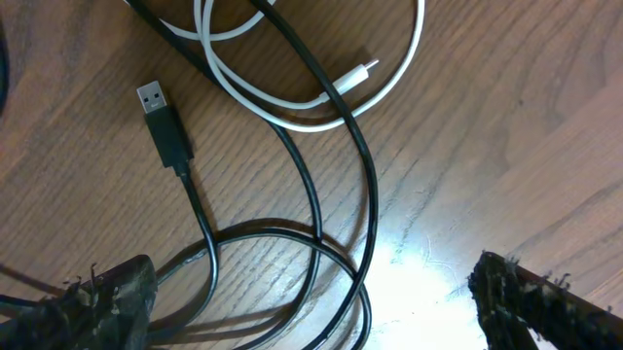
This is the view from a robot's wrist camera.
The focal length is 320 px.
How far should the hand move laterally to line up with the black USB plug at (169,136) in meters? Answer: The off-center distance of the black USB plug at (169,136) from the gripper centerline is 0.066m left.
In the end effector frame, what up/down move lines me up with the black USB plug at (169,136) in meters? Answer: To line the gripper up with the black USB plug at (169,136) in its own frame, it must move 0.025m up.
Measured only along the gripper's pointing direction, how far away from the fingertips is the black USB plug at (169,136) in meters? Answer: The approach depth from the fingertips to the black USB plug at (169,136) is about 0.071m.
